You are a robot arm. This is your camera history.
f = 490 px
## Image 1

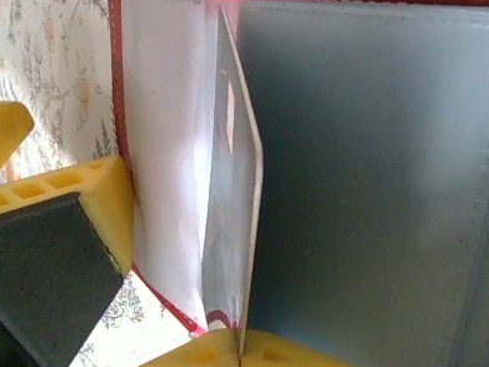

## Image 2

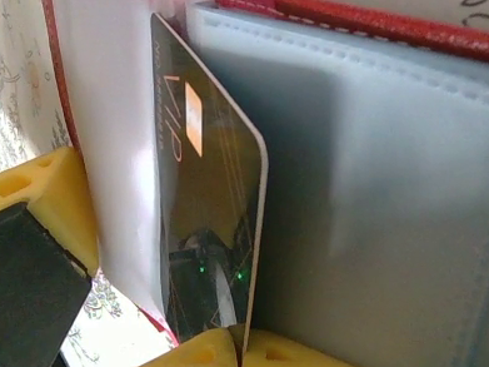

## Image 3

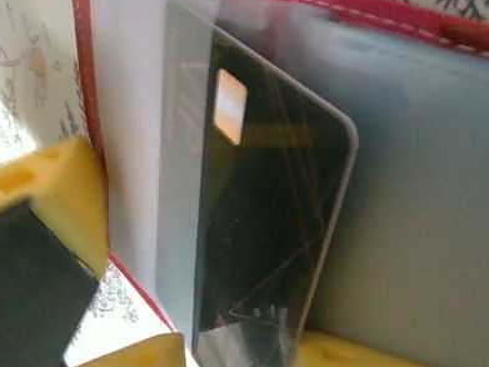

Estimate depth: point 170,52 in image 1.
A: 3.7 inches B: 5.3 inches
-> B
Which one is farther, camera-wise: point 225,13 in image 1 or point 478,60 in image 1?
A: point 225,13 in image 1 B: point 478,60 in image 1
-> A
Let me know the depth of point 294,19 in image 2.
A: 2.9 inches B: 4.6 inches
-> A
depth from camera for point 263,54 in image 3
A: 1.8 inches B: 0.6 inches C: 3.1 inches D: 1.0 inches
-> C
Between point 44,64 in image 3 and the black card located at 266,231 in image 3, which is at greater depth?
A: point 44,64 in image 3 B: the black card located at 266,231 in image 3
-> A
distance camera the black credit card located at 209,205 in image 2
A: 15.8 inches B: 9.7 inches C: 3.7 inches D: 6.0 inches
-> C
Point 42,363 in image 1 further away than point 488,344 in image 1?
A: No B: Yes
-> B
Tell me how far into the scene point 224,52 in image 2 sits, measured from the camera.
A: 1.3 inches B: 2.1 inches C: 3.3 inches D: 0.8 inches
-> C
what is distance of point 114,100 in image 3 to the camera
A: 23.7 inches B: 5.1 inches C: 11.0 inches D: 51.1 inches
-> B
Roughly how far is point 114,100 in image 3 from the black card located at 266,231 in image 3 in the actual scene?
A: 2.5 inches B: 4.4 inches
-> A
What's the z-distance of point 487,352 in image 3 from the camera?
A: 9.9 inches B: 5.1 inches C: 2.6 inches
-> C
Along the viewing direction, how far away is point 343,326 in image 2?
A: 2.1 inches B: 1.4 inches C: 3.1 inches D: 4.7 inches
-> C
